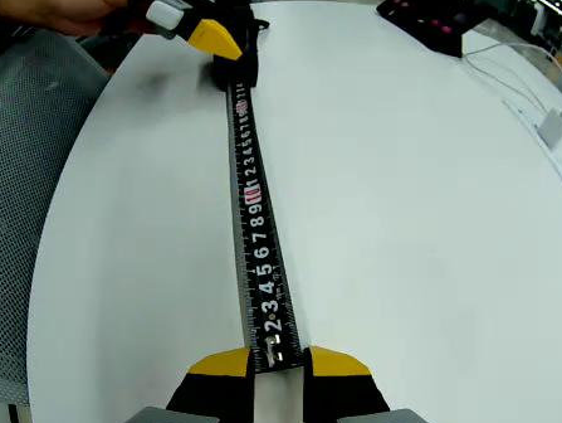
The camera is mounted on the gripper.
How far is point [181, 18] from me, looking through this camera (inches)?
about 6.8 in

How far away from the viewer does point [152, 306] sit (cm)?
about 13.5 cm

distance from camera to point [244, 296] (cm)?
about 14.0 cm

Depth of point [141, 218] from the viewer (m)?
about 0.166 m

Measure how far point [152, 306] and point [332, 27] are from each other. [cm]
about 42.8 cm

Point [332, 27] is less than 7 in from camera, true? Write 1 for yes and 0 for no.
0

